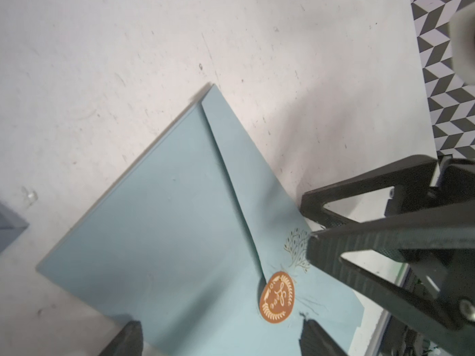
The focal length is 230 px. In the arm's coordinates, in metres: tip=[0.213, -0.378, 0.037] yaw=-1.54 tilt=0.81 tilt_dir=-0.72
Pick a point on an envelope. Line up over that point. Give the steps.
Envelope: pixel (171, 256)
Where the gripper would land: (184, 308)
Error right in the picture ≈ -0.008 m
Error up in the picture ≈ 0.024 m
Picture right, in the arm's axes = (cos(yaw), sin(yaw)) = (cos(-1.54), sin(-1.54)) = (0.031, -1.000)
Picture up, in the arm's axes = (-sin(yaw), cos(yaw)) = (1.000, 0.031)
Move = error right * picture right + error up * picture up = -0.008 * (0.031, -1.000) + 0.024 * (1.000, 0.031) = (0.024, 0.009) m
Goal = tip + move = (0.213, -0.378) + (0.024, 0.009) = (0.237, -0.369) m
Distance to move = sqrt(0.024^2 + 0.009^2) = 0.026 m
Already lined up (within 0.02 m)? 0.026 >= 0.02, so no
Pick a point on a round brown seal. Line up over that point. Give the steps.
Round brown seal: pixel (277, 296)
Where the gripper would land: (184, 308)
Error right in the picture ≈ 0.066 m
Error up in the picture ≈ -0.006 m (as if seen from straight overhead; perspective puts the point's pixel above the landing spot)
Picture right, in the arm's axes = (cos(yaw), sin(yaw)) = (cos(-1.54), sin(-1.54)) = (0.031, -1.000)
Picture up, in the arm's axes = (-sin(yaw), cos(yaw)) = (1.000, 0.031)
Move = error right * picture right + error up * picture up = 0.066 * (0.031, -1.000) + (-0.006) * (1.000, 0.031) = (-0.004, -0.066) m
Goal = tip + move = (0.213, -0.378) + (-0.004, -0.066) = (0.209, -0.444) m
Distance to move = sqrt((-0.004)^2 + (-0.066)^2) = 0.066 m
Already lined up (within 0.02 m)? 0.066 >= 0.02, so no
